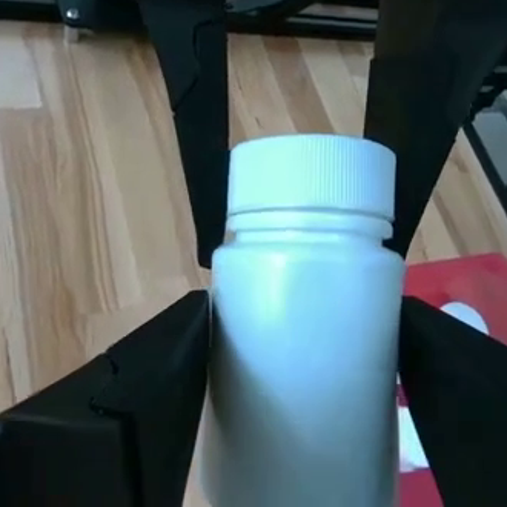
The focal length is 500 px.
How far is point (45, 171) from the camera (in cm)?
36.3
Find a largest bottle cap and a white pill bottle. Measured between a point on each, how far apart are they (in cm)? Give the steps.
Largest bottle cap: pixel (314, 171), depth ≈ 9.0 cm
White pill bottle: pixel (300, 421), depth ≈ 9.1 cm
Offset in the image plane ≈ 4.6 cm
Depth offset = 9.1 - 9.0 = 0.1 cm
Straight-line distance = √(offset in the image plane² + depth offset²) = √(4.6² + 0.1²) = 4.6 cm
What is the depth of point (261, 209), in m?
0.091
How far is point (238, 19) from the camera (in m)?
0.495
